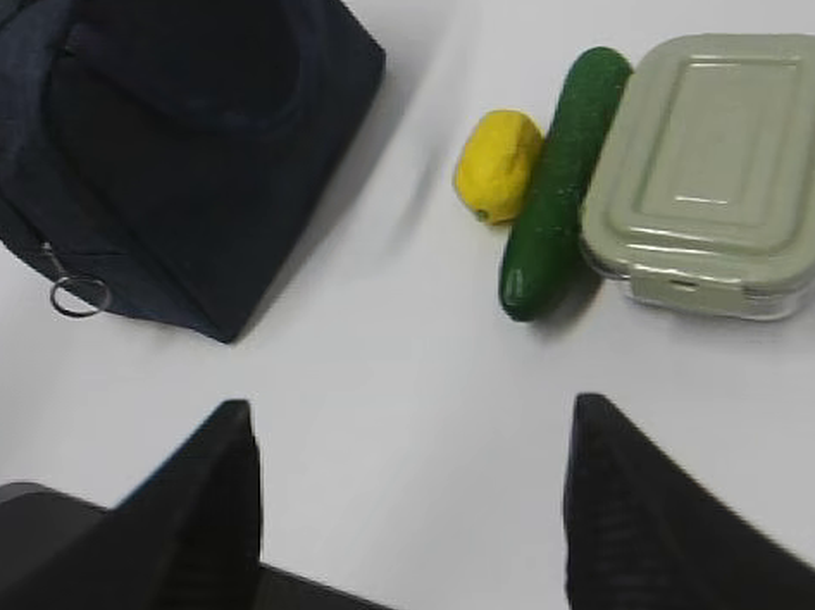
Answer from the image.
Relative to the end effector, the bag at x=136, y=80 falls on the left.
The cucumber at x=541, y=261 is positioned to the gripper's right.
The straight-line distance between the gripper tips and the lemon at x=503, y=143 is 0.34 m.
The forward distance from the fingertips along the approach axis to the cucumber at x=541, y=261 is 0.26 m.
Ignoring sideways offset, the bag at x=136, y=80 is ahead of the fingertips along the gripper's axis by 0.30 m.
